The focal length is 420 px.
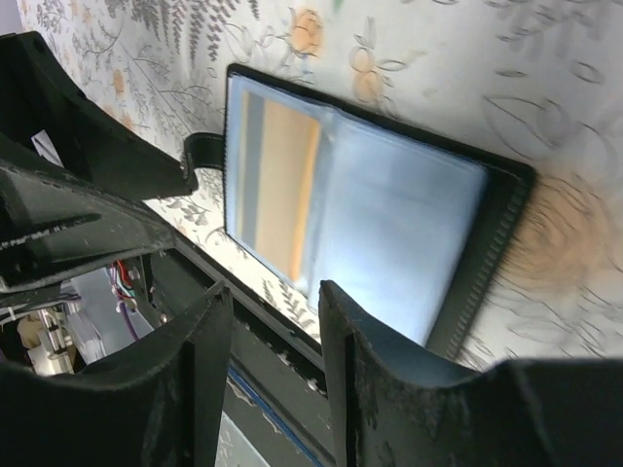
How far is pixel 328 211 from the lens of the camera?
0.185 m

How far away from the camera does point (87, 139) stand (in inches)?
8.82

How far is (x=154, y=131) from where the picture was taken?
0.309m

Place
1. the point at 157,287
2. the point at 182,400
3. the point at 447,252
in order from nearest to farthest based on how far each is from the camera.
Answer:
the point at 182,400 < the point at 447,252 < the point at 157,287

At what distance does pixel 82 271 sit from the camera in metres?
0.189

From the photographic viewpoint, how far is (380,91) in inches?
6.30

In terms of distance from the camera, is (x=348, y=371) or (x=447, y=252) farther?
(x=447, y=252)

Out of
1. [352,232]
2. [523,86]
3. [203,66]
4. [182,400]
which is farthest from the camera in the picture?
[203,66]

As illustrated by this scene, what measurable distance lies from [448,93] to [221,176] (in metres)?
0.154

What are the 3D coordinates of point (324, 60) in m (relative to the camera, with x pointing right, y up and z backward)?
(0.005, 0.071, -0.174)

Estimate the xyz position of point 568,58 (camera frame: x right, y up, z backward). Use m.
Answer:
(0.067, 0.046, -0.116)

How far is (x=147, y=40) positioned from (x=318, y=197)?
18.4 cm

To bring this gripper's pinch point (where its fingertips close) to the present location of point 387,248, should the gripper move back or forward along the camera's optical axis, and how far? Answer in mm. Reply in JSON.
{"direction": "forward", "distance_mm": 19}

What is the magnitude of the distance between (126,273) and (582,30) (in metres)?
0.442

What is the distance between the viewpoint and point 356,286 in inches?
7.39

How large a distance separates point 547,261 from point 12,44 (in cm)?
25.7

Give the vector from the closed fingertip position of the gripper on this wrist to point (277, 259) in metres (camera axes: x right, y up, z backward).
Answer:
(-0.005, 0.006, -0.075)

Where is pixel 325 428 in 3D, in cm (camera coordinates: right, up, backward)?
(0.8, -12.0, -25.7)

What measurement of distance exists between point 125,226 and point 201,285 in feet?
0.497

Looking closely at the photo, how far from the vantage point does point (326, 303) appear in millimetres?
126

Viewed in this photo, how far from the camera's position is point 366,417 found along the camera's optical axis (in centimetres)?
7.0

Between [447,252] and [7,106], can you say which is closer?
[447,252]

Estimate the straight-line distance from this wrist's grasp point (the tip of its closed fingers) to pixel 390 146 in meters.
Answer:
0.065

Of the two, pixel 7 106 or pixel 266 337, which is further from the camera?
pixel 266 337

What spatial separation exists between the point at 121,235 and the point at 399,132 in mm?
129

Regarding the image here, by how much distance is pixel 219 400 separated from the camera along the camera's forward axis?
4.45 inches

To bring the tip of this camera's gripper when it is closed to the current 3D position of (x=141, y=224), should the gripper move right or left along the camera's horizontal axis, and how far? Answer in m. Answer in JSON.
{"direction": "left", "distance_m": 0.064}
